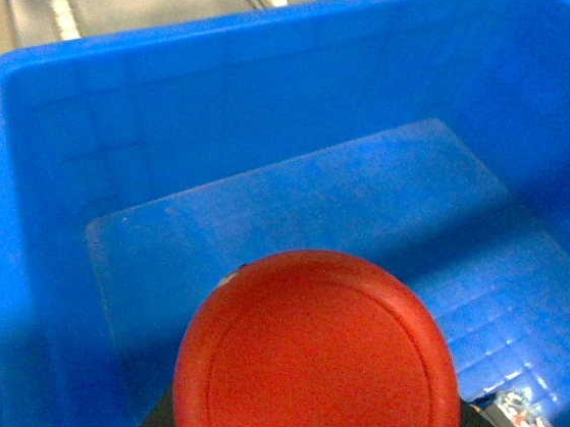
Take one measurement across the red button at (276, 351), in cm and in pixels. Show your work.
Actual size ≈ 4.3 cm
Edges: (178, 351), (449, 351)
Apparent size = 449 - 178 = 271 px
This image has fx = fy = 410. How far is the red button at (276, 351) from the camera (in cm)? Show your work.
Distance from the camera = focal length · actual size / apparent size = 410 · 4.3 / 271 = 6.5 cm
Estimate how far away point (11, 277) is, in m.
0.15
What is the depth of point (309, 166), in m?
0.39
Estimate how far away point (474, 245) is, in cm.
37.4
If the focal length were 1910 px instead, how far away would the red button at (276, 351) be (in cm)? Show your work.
Distance from the camera = focal length · actual size / apparent size = 1910 · 4.3 / 271 = 30.3 cm
